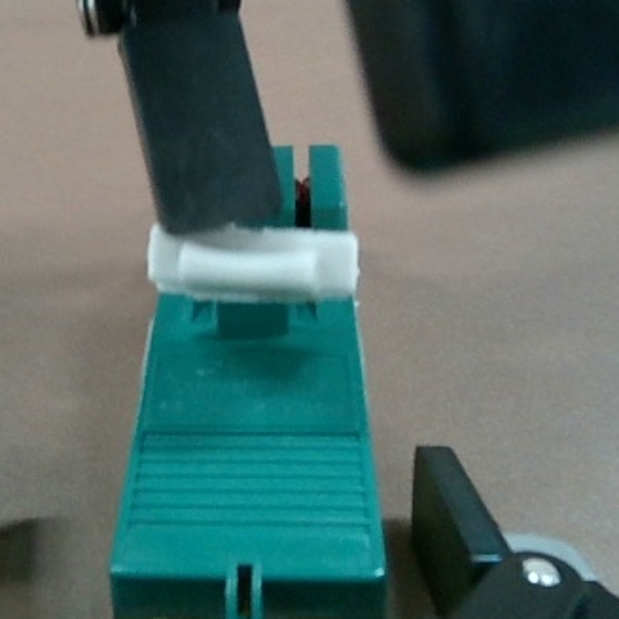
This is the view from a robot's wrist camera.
The arm's lateral step to align the jaws with the white toggle is 1.3 cm to the right.
From the wrist cam's viewpoint, getting the tool on the white toggle means going up.
From the viewpoint of this photo, the white toggle is 12.7 cm away.
